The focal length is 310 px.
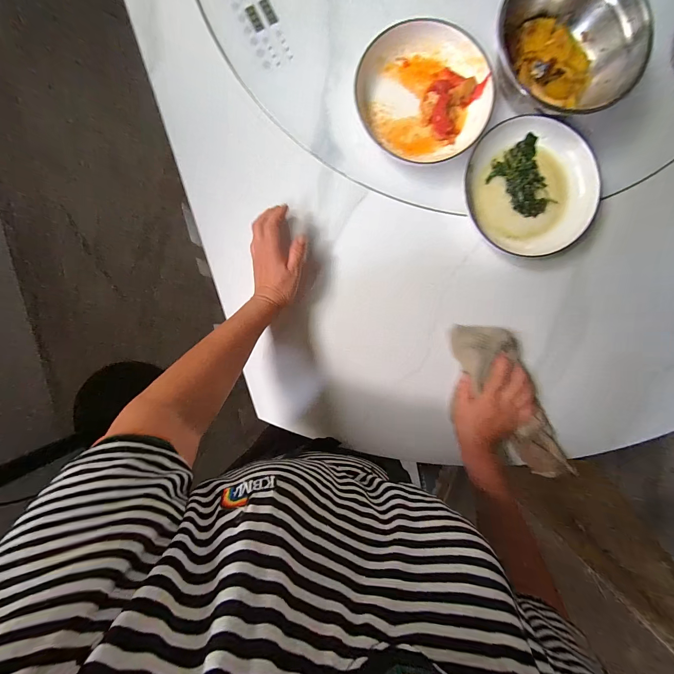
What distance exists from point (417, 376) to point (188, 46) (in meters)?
0.626

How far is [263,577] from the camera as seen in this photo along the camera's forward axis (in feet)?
0.536

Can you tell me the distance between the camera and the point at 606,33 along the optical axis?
459 millimetres

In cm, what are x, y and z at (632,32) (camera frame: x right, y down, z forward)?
(41.2, -42.5, 42.7)

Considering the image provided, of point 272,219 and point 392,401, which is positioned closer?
point 272,219

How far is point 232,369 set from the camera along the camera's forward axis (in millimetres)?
368

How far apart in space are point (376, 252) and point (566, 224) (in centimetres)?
29.0

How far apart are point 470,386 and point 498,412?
0.051 metres

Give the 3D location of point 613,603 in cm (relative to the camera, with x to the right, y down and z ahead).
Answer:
(43.7, 42.2, 48.4)

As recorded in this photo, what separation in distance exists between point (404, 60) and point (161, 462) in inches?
24.42

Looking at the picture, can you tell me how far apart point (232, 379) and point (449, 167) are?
422 millimetres

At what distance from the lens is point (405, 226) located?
48.2 cm

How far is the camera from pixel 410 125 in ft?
1.554

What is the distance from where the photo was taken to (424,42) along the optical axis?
18.20 inches

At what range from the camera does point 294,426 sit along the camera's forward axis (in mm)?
482

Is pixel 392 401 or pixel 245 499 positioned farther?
pixel 392 401

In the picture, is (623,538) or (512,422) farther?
(623,538)

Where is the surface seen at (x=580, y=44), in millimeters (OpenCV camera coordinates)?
(383, -460, 481)

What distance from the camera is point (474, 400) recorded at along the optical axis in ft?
1.477

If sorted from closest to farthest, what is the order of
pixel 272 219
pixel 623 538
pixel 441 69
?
pixel 272 219
pixel 441 69
pixel 623 538

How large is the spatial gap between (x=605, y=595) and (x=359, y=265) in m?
0.660

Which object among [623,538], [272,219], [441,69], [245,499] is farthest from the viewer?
[623,538]

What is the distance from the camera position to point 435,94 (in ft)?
1.503
